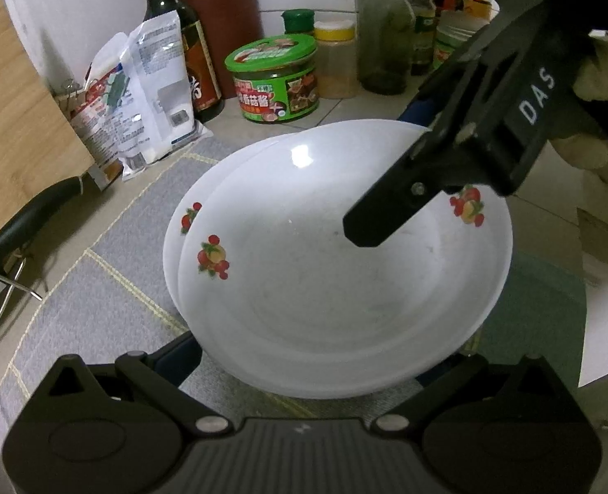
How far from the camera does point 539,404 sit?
5.1 cm

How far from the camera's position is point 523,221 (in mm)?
213

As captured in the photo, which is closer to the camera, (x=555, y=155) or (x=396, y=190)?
(x=396, y=190)

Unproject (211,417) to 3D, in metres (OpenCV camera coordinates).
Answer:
(-0.021, 0.038, 0.060)

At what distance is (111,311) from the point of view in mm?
201

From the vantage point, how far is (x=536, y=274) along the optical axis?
0.600ft

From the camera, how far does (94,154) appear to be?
0.266 meters

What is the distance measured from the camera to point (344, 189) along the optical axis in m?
0.207

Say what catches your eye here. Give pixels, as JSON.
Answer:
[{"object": "top plate", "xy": [326, 273]}]

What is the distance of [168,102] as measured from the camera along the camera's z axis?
27.5 cm

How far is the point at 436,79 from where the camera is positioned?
0.149 m

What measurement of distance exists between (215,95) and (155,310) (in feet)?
0.868

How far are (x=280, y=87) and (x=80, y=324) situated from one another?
288 millimetres

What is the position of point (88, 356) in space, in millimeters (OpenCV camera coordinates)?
(-163, 80, 179)

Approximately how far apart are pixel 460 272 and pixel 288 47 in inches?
11.07

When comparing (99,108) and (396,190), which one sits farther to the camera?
(99,108)

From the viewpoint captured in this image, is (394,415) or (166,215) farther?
(166,215)

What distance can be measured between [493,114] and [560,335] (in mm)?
190
